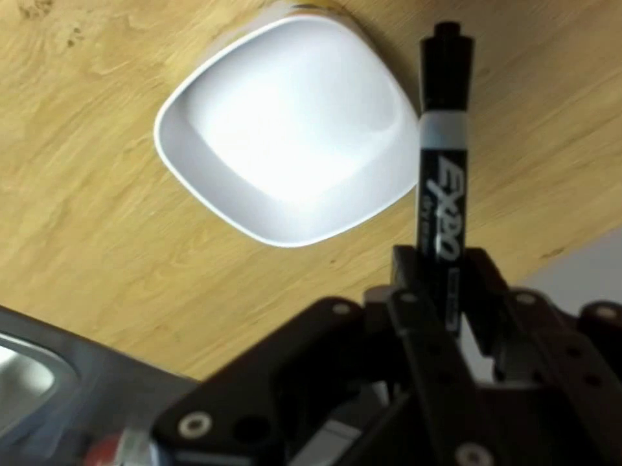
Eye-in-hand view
How far into the scene is the marker at 444,188, counting from the camera in cm? Use a full sentence. In this image, the depth of the marker at 444,188 is roughly 16.1 centimetres.
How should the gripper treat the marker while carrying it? Hold it firmly enough that it doesn't slip, but without crushing the barrel.
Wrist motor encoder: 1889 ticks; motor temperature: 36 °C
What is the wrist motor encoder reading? The wrist motor encoder reads 1889 ticks.
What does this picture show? A black robotic gripper holds an Expo marker beside a white bowl on a wood-grain surface.
What is the depth value of the bowl at 308,217 in cm? Use a full sentence. Measured from the camera, the bowl at 308,217 is 42.1 centimetres away.
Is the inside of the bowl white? Yes, it's white.
